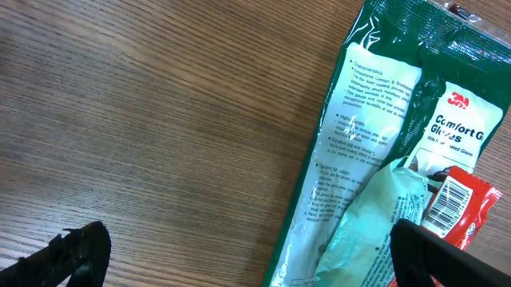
Which of the green packet at (x=417, y=99) or the red tube-like pack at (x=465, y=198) sits with a smaller gap to the image's upper border?
Answer: the green packet
If you were moving the red tube-like pack instead, would you move it left or right, as the camera sees it, to put it dead centre?
Answer: left
